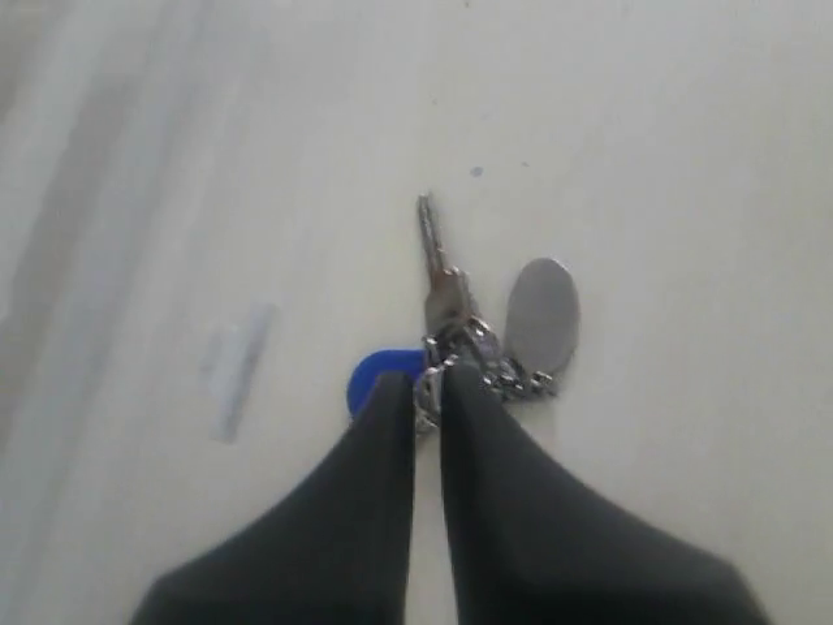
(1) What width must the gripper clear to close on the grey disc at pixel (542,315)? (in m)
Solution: Approx. 0.023 m
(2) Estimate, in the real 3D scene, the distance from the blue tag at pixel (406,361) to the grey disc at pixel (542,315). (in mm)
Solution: Approx. 50 mm
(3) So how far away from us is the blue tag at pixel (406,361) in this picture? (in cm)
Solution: Approx. 22.8 cm
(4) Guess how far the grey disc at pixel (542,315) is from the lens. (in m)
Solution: Approx. 0.214 m
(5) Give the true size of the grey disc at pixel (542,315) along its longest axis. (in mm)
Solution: Approx. 39 mm
